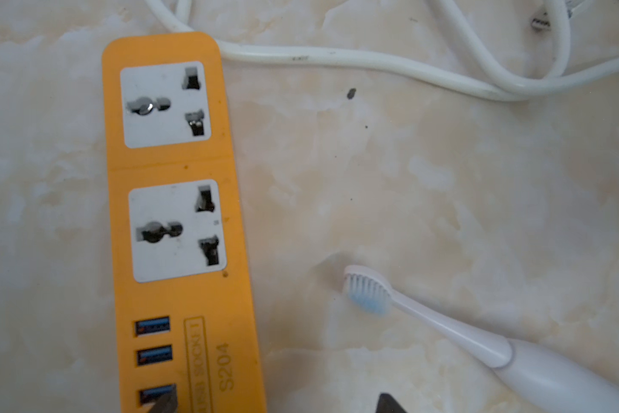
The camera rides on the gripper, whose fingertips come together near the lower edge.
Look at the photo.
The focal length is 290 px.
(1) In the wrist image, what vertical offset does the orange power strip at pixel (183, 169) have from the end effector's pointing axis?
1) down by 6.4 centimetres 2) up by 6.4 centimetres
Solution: 2
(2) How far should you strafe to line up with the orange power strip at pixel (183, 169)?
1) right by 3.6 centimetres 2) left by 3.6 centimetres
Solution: 2
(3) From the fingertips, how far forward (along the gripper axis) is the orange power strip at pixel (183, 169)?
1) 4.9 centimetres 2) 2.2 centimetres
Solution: 1
